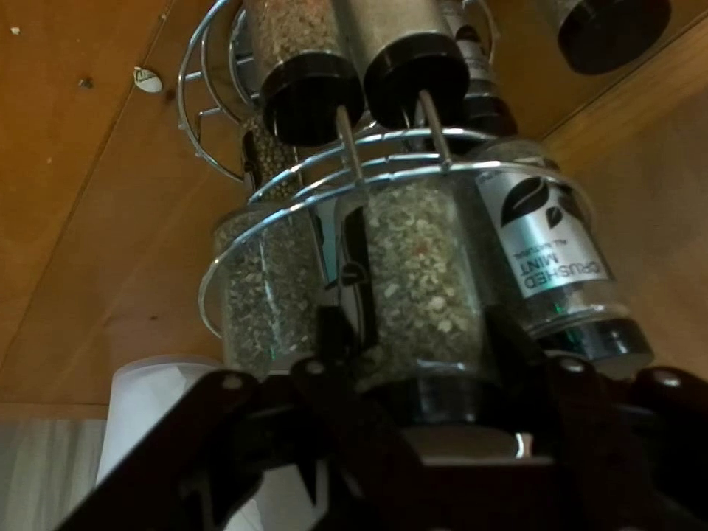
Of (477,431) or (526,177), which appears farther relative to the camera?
(526,177)

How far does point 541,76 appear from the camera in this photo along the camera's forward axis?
1.273ft

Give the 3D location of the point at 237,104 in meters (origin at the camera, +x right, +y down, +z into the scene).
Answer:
(-0.074, -0.102, 0.339)

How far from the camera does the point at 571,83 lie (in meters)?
0.402

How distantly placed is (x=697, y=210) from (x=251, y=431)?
35.3 cm

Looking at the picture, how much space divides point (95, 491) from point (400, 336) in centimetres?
8.2

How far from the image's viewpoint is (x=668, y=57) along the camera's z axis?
38.2 centimetres

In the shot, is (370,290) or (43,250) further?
(43,250)

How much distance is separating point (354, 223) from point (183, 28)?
0.653ft

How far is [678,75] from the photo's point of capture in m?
0.378

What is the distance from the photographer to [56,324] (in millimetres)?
541

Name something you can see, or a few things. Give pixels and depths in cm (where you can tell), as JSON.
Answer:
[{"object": "silvery wire metal holder", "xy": [385, 177]}, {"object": "white-labelled Crushed Mint jar", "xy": [551, 239], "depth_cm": 18.5}]

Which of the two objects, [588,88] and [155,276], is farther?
[155,276]

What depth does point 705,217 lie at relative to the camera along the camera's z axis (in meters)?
0.358

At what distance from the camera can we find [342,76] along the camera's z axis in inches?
8.49

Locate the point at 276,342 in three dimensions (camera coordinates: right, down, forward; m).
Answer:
(-0.028, 0.028, 0.192)

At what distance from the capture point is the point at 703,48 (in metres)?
0.371

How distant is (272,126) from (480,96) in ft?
0.331
